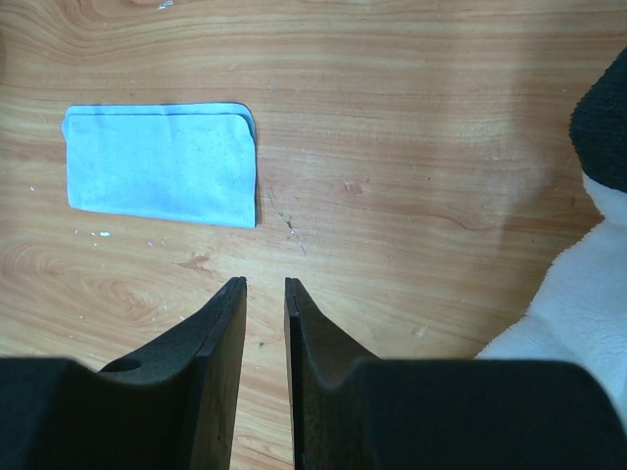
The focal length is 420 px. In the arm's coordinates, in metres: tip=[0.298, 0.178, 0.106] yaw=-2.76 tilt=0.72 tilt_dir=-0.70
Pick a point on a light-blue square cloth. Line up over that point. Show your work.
Light-blue square cloth: pixel (162, 157)
Where the gripper would land: (331, 232)
Gap right in the image: about -0.106 m
Gap up in the image: about 0.037 m
Image right, in the arm's axes = (cos(yaw), sin(yaw)) = (cos(-2.76), sin(-2.76)) = (-0.928, -0.372)
Image up, in the arm's axes = (-sin(yaw), cos(yaw)) = (0.372, -0.928)
Move = gap right * image right + gap up * image up = -0.106 * (-0.928, -0.372) + 0.037 * (0.372, -0.928) = (0.112, 0.005) m
New position = tip + move = (0.298, 0.178) + (0.112, 0.005) = (0.410, 0.183) m
Length of the move = sqrt(0.112^2 + 0.005^2) = 0.112 m
Lined up already (within 0.02 m)? 0.112 >= 0.02, so no
